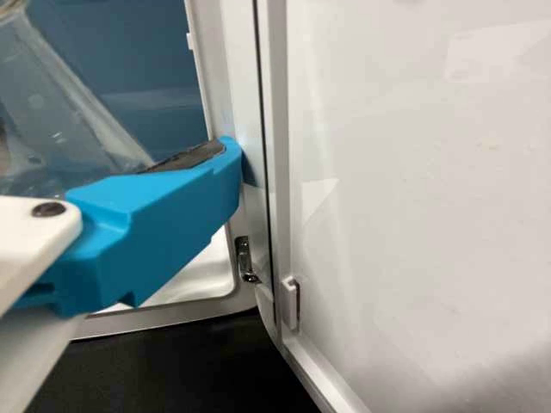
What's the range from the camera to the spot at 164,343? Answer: roughly 24.5 centimetres
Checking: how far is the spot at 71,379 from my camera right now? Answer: roughly 22.9 centimetres
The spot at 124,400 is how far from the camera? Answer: roughly 21.5 centimetres
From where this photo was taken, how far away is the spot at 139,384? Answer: roughly 22.3 centimetres
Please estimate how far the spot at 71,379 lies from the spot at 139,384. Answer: roughly 4.3 centimetres
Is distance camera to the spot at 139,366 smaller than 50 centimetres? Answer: yes
